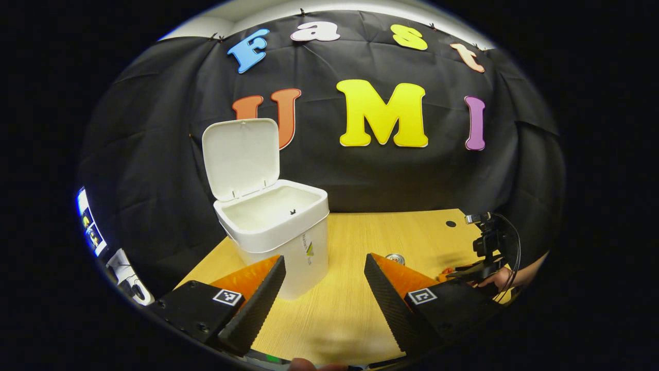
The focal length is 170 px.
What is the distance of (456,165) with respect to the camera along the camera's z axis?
0.540 meters

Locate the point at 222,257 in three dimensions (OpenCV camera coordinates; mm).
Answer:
(-365, 264, 439)

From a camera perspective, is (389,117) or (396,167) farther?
(396,167)

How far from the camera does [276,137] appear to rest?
379mm

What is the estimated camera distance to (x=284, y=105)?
1.754 ft

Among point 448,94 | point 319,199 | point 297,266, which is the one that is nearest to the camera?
point 297,266

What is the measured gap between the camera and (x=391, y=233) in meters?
0.559

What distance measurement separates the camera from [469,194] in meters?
0.581

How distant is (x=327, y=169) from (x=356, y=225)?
0.272 m

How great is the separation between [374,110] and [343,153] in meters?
0.215

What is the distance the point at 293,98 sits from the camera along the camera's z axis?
0.523 m

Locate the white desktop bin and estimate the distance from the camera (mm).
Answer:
(280, 242), 234 mm

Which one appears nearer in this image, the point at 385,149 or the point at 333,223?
the point at 385,149

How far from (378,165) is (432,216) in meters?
0.366

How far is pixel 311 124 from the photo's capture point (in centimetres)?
55.7

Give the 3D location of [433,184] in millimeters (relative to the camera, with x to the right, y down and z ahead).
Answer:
(447, -30, 593)

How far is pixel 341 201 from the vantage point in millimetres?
685

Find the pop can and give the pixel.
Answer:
(395,258)

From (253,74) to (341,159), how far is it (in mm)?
579
